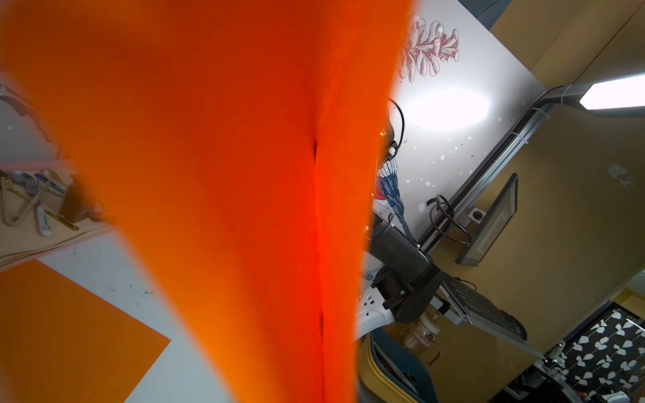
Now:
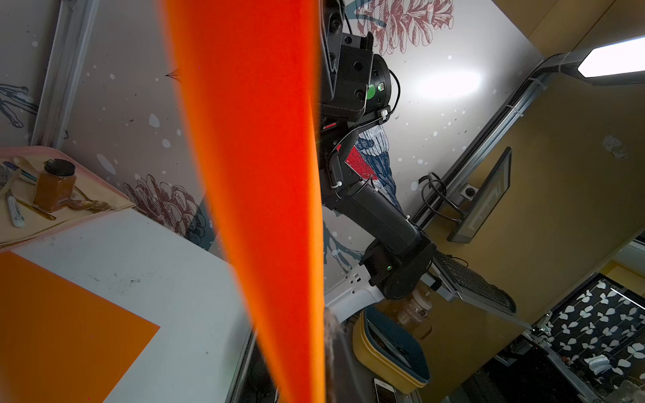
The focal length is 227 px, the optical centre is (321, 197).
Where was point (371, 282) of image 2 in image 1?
[385, 305]
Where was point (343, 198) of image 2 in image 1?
moved
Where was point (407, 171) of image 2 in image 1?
[415, 193]
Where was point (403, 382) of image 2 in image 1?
out of view
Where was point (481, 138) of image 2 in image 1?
[488, 163]
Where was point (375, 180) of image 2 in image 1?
[383, 201]
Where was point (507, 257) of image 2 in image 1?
[515, 281]
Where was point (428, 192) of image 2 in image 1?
[435, 214]
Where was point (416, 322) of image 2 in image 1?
[424, 346]
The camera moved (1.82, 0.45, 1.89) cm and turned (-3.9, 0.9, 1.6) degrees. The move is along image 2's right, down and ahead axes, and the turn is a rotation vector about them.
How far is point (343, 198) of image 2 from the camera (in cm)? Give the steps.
In image 1: it moved, so can't triangulate
Depth ≈ 28.6 cm
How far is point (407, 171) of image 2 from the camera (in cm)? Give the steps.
In image 1: (415, 193)
Lens distortion: small
Corrected for the turn = (415, 193) rotated by (3.9, -0.9, -1.6) degrees = (411, 175)
Disparity in x = 411 - 407 = 4 px, too small to triangulate
Depth ≈ 68.0 cm
